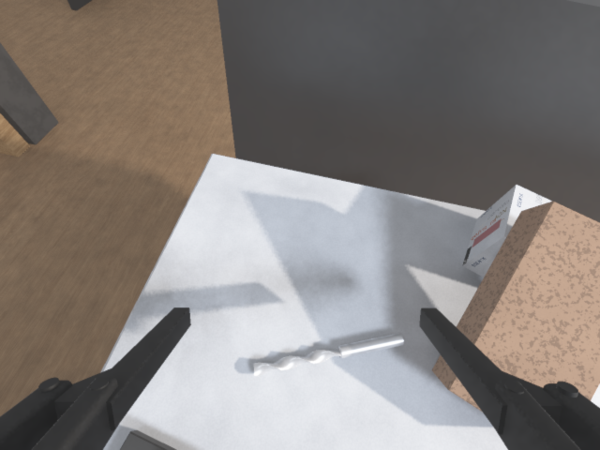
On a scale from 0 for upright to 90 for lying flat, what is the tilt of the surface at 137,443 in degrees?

89

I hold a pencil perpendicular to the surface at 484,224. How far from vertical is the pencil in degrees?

90

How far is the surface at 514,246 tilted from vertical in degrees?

0

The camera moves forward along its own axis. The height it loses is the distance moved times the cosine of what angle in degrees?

33

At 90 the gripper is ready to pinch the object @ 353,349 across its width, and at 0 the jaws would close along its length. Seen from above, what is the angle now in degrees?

12

